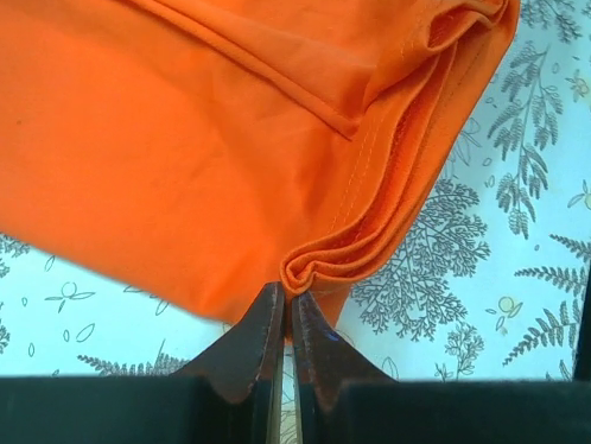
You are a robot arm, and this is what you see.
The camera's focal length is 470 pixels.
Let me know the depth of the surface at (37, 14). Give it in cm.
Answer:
Estimated at 23.1 cm.
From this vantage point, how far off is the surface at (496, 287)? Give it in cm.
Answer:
It's 22.3 cm away.
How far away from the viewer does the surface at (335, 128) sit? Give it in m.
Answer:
Depth: 0.223 m.
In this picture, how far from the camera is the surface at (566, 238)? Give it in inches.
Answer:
The depth is 9.1 in.
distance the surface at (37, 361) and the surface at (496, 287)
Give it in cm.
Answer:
Looks like 21.2 cm.
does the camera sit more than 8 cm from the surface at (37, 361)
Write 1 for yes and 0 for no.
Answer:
1
